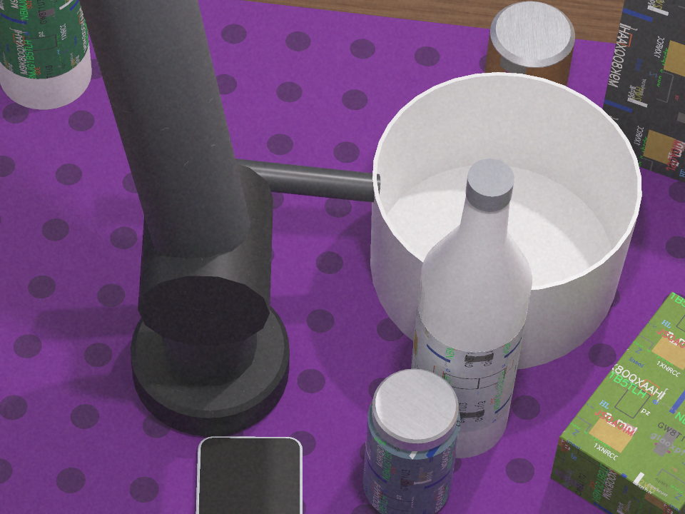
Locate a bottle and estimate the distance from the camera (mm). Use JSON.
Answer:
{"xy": [476, 308], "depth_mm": 1515}

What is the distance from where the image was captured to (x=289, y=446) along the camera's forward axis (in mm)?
1667

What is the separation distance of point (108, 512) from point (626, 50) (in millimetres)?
523

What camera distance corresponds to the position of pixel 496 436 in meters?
1.673

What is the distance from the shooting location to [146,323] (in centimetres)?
156.6

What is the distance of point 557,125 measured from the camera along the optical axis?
1.762 meters

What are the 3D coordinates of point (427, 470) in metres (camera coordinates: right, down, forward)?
(0.059, 0.148, 1.578)

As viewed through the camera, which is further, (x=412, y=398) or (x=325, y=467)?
(x=325, y=467)

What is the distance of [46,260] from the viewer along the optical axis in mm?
1763

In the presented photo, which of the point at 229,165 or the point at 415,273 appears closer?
the point at 229,165

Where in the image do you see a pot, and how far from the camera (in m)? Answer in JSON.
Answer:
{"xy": [548, 205], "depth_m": 1.801}

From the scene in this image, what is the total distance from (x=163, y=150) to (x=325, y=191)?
10.40 inches

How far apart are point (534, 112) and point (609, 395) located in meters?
0.250

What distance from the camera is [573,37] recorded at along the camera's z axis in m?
1.749

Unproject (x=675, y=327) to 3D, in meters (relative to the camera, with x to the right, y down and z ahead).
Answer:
(0.246, 0.052, 1.671)

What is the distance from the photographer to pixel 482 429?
64.80 inches

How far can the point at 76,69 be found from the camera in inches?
71.82

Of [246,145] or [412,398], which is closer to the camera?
[412,398]

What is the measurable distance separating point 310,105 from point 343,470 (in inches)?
13.39
